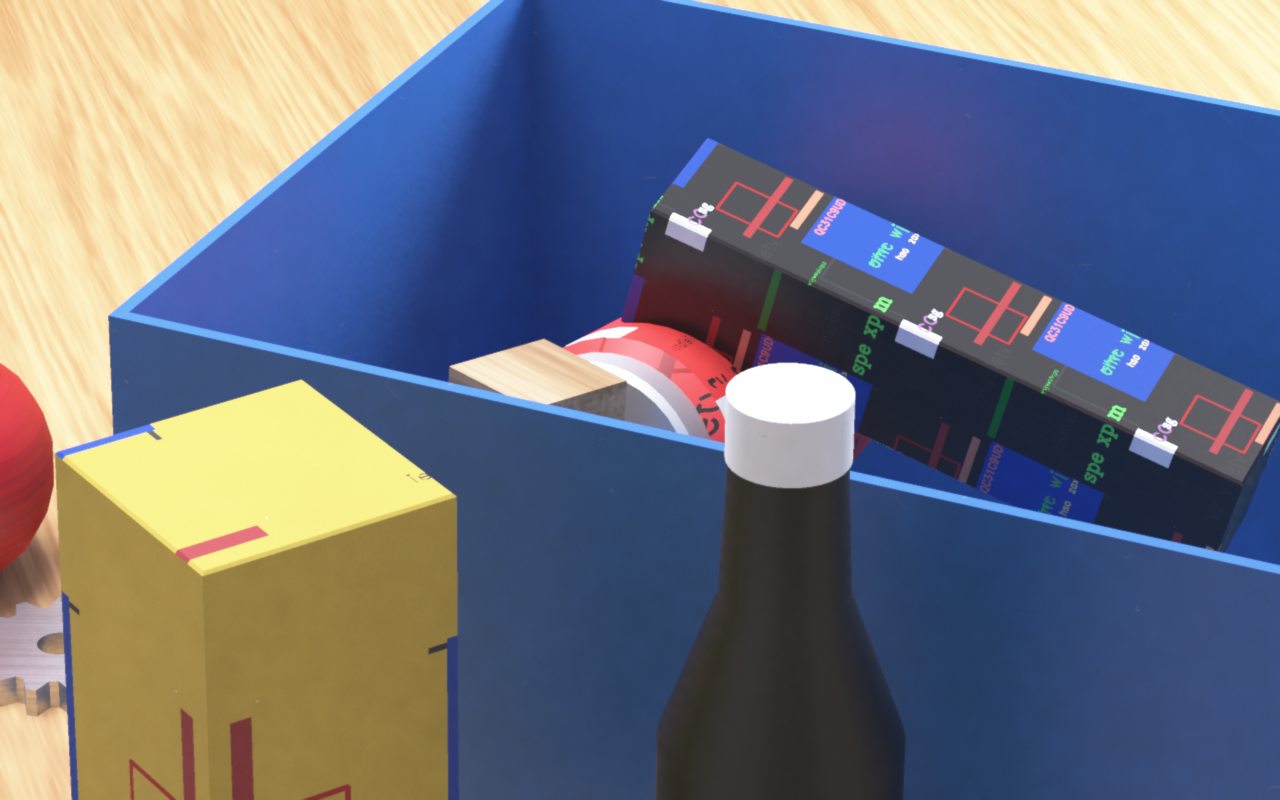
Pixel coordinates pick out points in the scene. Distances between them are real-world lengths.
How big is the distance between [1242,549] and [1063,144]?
5.42 inches

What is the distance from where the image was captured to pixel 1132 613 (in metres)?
1.255

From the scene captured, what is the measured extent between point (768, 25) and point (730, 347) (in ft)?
0.451

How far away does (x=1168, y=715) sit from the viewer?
126.4 centimetres

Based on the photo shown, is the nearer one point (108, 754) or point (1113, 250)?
point (108, 754)

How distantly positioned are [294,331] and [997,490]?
0.672ft

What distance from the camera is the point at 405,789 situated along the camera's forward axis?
122.2 centimetres

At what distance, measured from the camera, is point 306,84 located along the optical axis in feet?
6.216

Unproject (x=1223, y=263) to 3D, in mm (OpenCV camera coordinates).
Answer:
(172, -40, 1498)

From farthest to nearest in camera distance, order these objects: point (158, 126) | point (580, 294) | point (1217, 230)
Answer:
point (158, 126), point (580, 294), point (1217, 230)

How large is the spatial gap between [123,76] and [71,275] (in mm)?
167

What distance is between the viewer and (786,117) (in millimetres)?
1539

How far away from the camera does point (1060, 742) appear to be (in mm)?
1281

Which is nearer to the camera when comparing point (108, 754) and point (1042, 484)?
point (108, 754)

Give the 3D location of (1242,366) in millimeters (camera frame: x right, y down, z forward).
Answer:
(179, -10, 1510)

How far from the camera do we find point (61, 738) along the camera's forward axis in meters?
1.483

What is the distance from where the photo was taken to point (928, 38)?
1939mm
